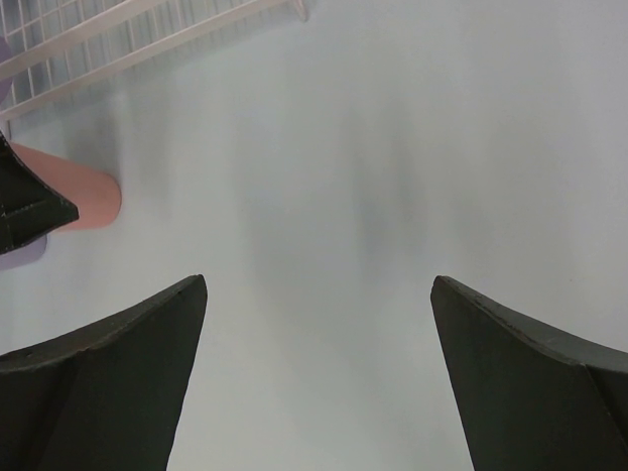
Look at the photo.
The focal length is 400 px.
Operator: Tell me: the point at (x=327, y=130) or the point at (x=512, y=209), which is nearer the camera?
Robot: The point at (x=512, y=209) is the nearer one.
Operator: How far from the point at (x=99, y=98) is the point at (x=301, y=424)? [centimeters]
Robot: approx 39.7 centimetres
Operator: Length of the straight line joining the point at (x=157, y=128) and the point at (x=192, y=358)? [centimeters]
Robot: Roughly 33.1 centimetres in a straight line.
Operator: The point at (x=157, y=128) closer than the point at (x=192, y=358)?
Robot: No
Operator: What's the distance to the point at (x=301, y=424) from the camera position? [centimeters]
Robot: Somewhere near 35.4 centimetres.
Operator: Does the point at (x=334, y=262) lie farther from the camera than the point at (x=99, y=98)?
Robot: No
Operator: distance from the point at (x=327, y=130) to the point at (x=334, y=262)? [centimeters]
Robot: About 11.6 centimetres apart.
